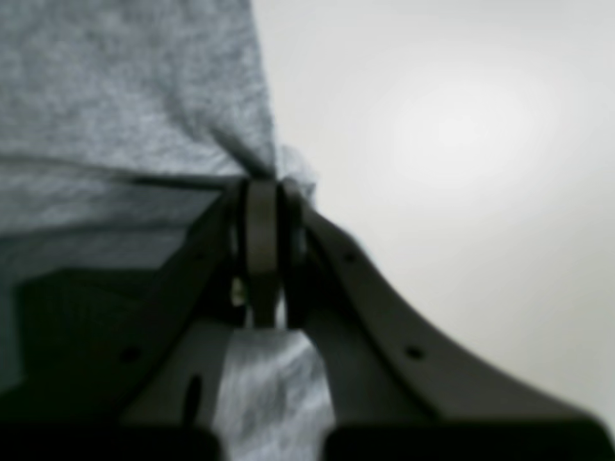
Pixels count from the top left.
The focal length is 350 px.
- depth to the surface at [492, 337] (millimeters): 155
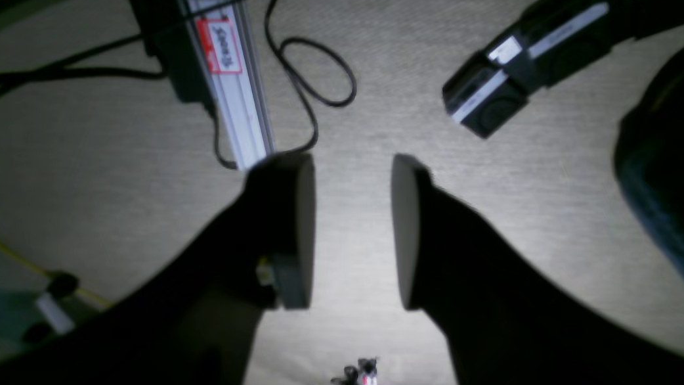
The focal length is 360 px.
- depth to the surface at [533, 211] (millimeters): 809
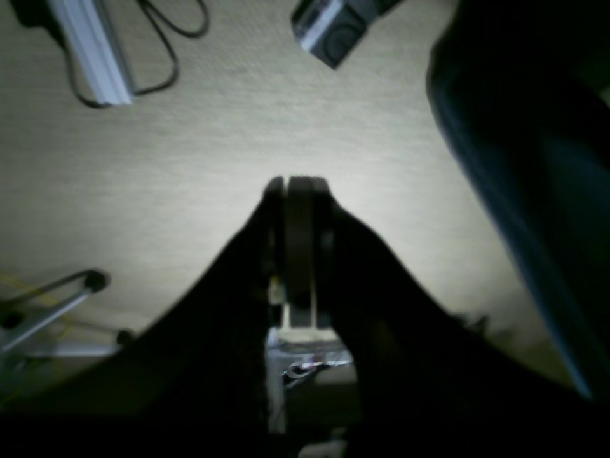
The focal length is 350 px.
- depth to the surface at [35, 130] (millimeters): 776
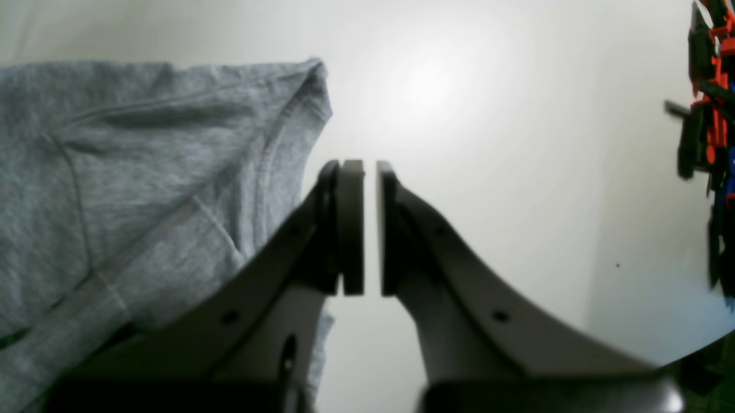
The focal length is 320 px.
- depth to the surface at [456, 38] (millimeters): 252
